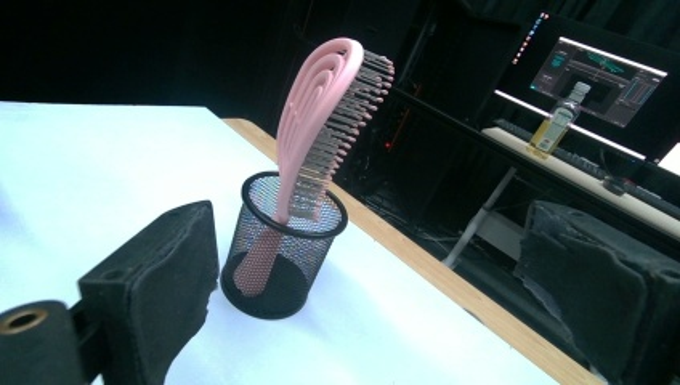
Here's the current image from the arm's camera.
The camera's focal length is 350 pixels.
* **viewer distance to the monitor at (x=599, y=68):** 1.300 m
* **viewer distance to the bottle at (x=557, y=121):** 1.090 m
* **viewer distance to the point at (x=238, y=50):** 1.361 m
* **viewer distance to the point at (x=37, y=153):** 0.359 m
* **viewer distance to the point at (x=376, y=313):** 0.351 m
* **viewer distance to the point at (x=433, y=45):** 1.863 m
